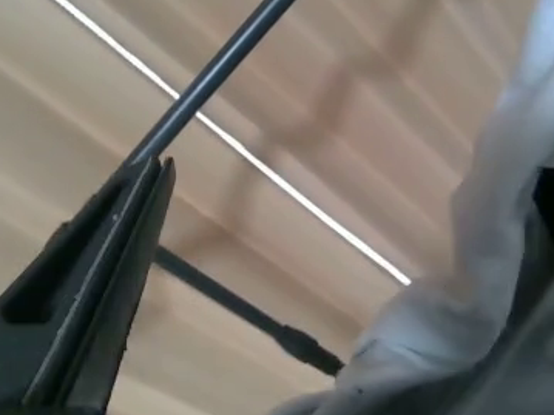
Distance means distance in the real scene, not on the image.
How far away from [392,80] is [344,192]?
0.582 feet

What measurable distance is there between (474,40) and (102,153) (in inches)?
21.63

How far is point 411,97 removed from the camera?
0.73 m

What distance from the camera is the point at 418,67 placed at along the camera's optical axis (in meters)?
0.72

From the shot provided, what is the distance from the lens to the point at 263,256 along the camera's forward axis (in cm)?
77.0

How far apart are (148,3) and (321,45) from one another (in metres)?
0.22

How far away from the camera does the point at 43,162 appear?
2.119 feet

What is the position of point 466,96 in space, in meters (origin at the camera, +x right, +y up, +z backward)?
(0.293, 0.172, -0.756)

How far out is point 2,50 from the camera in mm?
608

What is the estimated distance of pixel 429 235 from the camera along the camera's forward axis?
83.3cm

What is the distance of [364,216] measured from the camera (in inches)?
30.86

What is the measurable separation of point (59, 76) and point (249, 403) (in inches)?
23.10

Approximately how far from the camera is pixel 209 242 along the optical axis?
0.74 m

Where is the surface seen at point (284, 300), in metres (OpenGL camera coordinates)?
(0.014, -0.147, -0.817)

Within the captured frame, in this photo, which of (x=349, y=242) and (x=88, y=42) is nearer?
(x=88, y=42)

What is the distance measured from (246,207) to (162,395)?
337 millimetres

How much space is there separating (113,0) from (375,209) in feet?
1.52

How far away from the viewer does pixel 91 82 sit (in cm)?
62.2

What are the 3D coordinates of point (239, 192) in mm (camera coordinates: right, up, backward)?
(-50, 22, -710)
